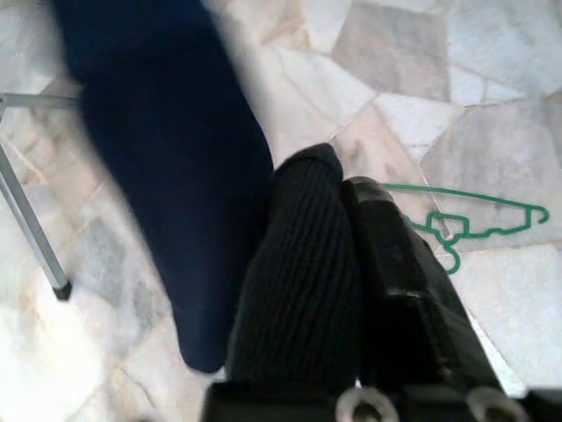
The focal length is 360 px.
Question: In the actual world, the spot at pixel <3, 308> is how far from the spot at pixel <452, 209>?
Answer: 94.6 centimeters

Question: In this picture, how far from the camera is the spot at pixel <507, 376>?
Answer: 61.2 centimeters

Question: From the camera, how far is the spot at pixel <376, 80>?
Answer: 84.2 centimeters

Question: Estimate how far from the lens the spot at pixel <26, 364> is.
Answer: 69.5 centimeters

